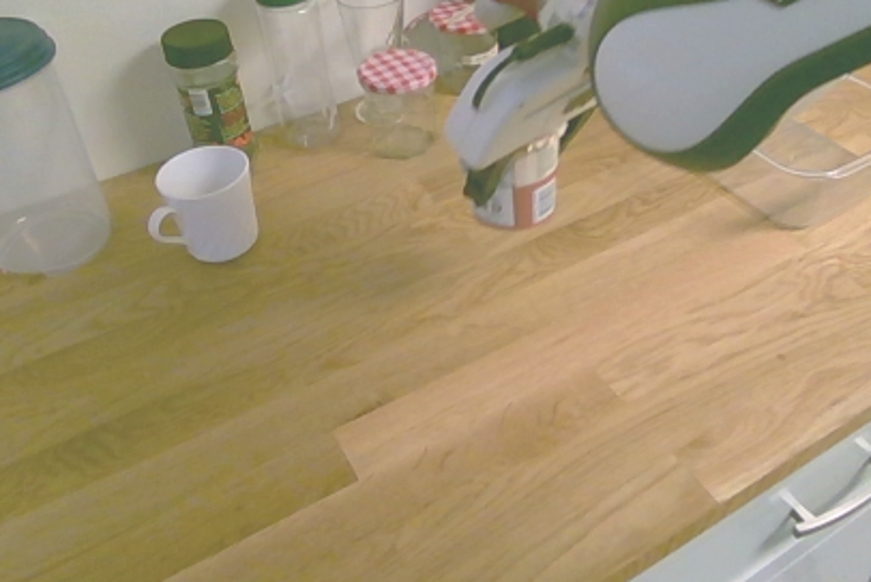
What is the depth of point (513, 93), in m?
0.492
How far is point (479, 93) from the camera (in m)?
0.486
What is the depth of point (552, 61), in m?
0.515
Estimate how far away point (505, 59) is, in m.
0.480
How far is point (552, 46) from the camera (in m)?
0.499
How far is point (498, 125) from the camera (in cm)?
50.0
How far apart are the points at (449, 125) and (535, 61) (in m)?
0.067
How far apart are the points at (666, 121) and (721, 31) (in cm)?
4.6
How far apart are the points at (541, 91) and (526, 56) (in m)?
0.027
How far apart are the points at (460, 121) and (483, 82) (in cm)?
4.3
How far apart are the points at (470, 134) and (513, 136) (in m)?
0.033
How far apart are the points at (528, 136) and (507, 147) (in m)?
0.022
